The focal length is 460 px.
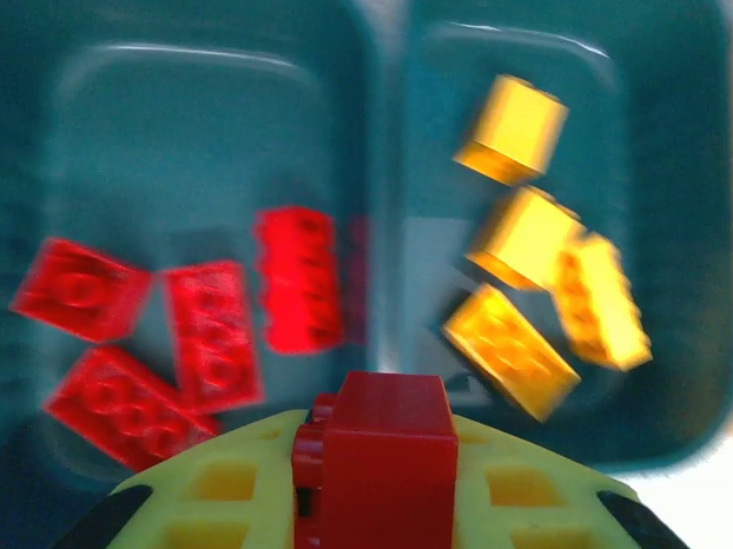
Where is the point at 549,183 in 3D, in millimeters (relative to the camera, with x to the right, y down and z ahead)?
(105, -53, 263)

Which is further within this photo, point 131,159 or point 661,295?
point 661,295

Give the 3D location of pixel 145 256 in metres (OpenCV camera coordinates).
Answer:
(-0.107, -0.009, 0.220)

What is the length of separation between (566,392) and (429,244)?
0.112m

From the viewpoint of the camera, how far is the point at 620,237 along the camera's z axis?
266mm

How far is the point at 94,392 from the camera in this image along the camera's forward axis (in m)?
0.195

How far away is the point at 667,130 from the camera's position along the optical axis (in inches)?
9.64

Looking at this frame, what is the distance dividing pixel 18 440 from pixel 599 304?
0.275 meters

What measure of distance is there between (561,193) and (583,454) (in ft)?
0.463

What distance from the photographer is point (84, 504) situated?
20.3cm

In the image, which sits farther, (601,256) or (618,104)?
(618,104)

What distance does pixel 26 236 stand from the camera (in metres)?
0.203

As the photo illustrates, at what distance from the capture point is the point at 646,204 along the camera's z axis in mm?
257

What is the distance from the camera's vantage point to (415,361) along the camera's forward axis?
0.787ft

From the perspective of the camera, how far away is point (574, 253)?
8.99 inches

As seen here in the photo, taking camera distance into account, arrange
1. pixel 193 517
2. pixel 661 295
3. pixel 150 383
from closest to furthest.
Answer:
pixel 193 517 < pixel 150 383 < pixel 661 295

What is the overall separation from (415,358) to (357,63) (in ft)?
0.475
